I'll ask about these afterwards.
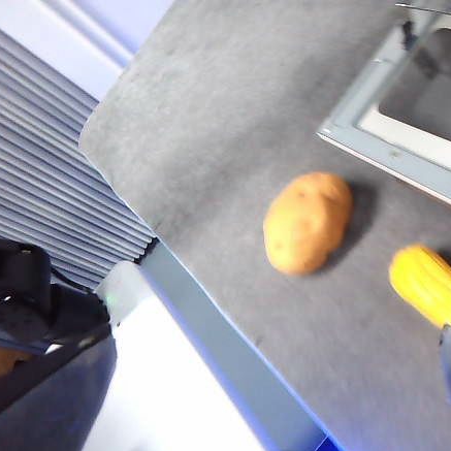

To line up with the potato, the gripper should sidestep right.
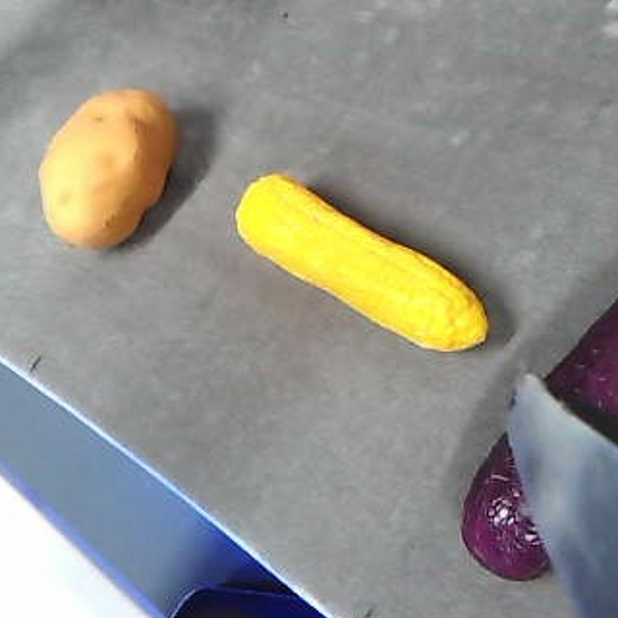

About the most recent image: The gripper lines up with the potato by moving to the left.
